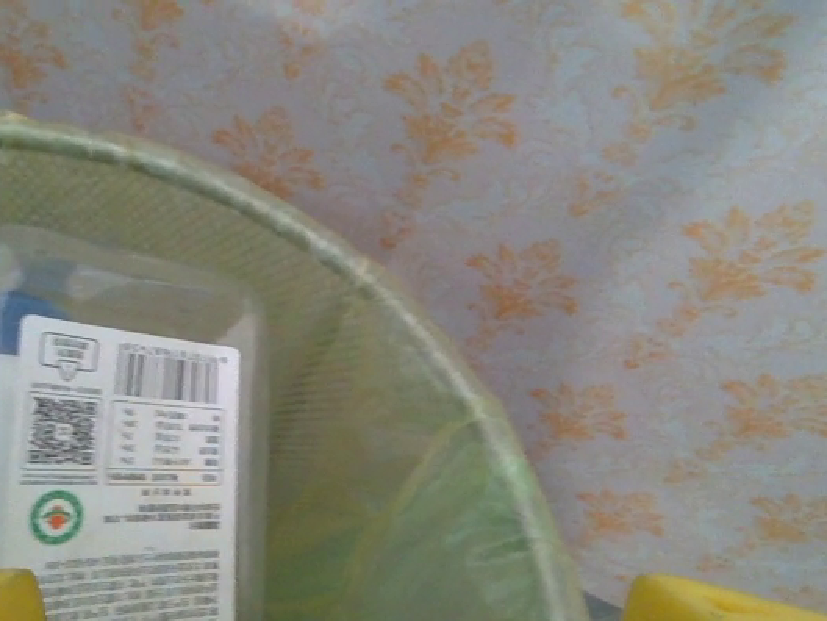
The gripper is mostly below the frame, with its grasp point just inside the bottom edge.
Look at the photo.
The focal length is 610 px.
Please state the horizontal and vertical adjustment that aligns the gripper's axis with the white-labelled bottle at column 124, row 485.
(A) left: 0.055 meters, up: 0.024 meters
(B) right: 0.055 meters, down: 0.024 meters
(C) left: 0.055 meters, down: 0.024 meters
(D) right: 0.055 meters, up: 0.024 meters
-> C
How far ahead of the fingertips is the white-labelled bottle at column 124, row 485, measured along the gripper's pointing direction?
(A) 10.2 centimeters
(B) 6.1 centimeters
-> B
